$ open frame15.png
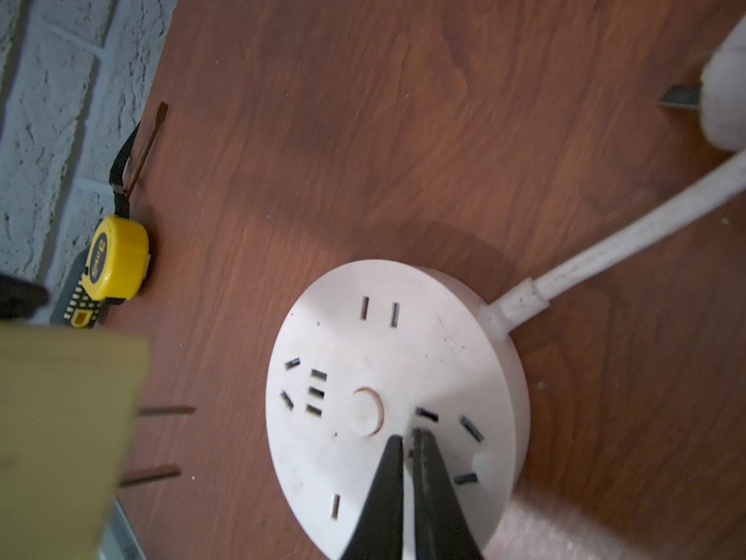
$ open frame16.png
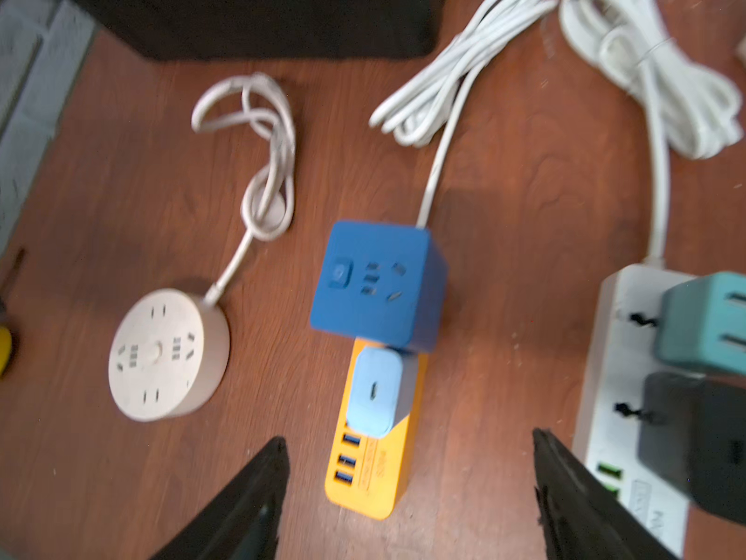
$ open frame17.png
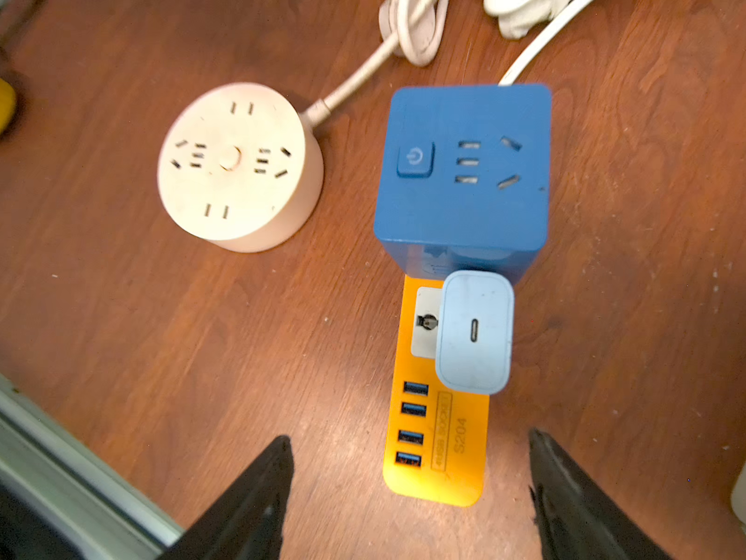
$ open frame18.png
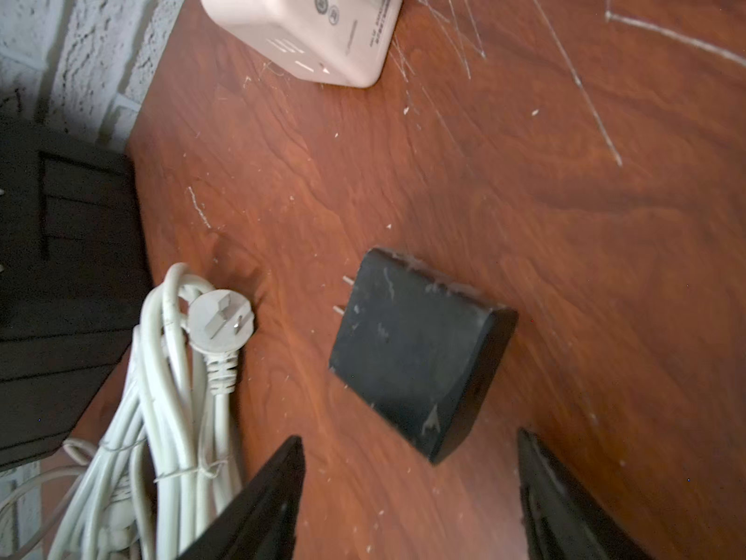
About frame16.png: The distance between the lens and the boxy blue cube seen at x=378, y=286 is 16.6 cm.
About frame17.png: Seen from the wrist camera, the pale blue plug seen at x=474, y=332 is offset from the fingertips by 2.2 cm to the right.
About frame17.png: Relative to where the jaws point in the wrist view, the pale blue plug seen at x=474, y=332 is 1.7 cm up.
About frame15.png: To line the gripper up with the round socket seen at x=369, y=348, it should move 1.6 cm to the left and 2.1 cm up.
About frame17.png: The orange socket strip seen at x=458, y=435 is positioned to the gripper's right.
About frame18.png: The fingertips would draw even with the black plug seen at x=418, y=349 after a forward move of 1.3 cm.
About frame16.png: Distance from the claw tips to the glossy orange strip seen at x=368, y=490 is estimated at 12.5 cm.
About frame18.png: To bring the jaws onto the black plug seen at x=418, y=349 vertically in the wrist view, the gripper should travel 2.7 cm up.
